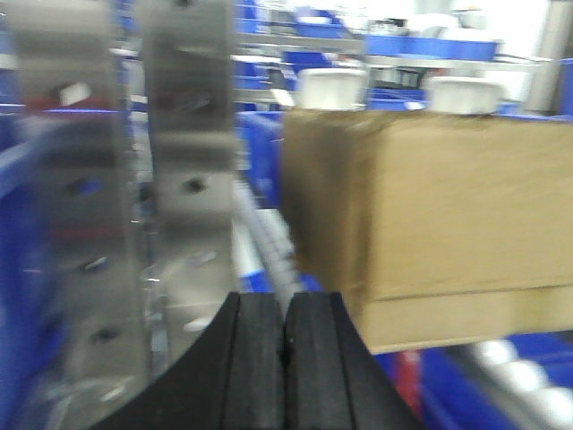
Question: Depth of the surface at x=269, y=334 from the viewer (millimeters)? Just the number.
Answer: 86

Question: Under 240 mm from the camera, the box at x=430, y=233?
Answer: no

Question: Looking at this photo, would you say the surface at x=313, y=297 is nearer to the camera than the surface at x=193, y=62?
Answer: yes

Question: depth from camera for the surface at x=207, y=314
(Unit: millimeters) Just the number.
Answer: 273

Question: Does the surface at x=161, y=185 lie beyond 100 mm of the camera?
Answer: yes

